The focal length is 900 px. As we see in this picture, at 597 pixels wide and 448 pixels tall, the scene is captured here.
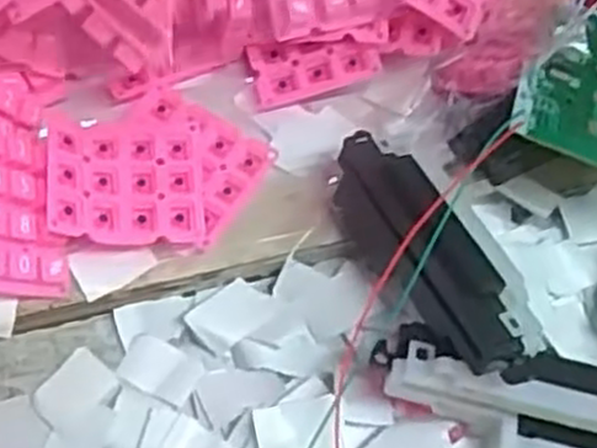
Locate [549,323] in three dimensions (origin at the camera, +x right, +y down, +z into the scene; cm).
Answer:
(9.7, 3.8, 36.0)

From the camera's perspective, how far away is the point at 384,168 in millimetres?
331

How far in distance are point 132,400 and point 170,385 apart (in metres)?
0.015

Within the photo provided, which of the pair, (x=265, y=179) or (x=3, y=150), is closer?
(x=3, y=150)

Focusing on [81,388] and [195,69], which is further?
[195,69]

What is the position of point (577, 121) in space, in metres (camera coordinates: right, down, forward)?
(0.103, -0.038, 0.343)

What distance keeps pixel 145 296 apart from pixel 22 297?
47mm

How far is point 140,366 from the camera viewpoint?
0.336m

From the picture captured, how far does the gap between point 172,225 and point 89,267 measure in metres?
0.036

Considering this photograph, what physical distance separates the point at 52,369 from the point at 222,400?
6.5cm

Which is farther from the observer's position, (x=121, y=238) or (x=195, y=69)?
(x=195, y=69)

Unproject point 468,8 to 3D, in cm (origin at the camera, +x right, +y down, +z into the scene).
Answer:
(6.6, -8.5, 36.0)

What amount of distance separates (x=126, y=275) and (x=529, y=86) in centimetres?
16.6

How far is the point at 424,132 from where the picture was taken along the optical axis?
37.3 cm

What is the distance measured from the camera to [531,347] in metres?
0.298

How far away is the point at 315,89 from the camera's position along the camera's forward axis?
37.5 centimetres

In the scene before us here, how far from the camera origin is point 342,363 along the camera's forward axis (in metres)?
0.348

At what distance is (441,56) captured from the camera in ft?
1.222

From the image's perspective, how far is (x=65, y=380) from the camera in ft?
1.079

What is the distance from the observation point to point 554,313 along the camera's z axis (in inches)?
14.24

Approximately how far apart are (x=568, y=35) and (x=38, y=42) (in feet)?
0.662
